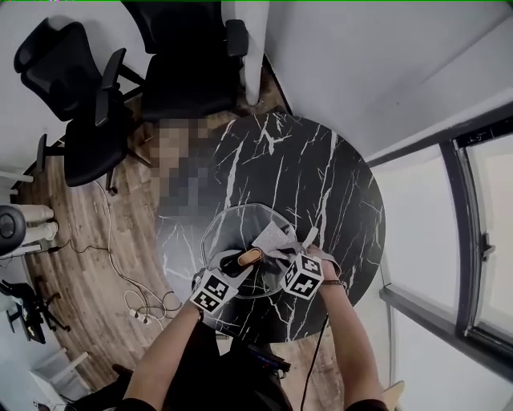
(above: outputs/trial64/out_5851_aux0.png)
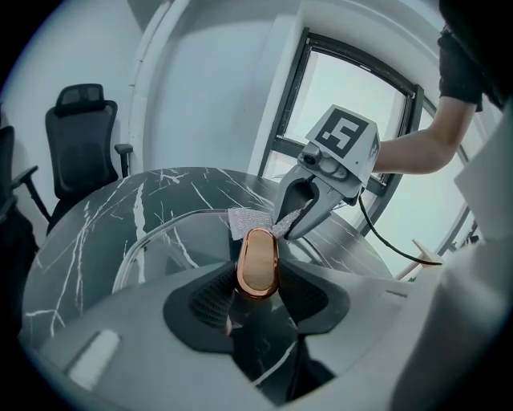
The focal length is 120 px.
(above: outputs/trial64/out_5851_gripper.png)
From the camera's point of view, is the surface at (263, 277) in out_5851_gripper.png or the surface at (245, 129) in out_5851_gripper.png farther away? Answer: surface at (245, 129) in out_5851_gripper.png
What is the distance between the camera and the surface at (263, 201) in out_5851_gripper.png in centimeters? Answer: 35.4
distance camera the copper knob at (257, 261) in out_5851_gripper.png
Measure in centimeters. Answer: 10.8
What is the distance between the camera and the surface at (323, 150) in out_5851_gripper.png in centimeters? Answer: 13.8
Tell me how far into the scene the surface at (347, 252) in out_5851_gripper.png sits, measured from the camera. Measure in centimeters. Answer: 24.6
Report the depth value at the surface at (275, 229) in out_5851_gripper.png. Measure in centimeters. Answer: 16.5
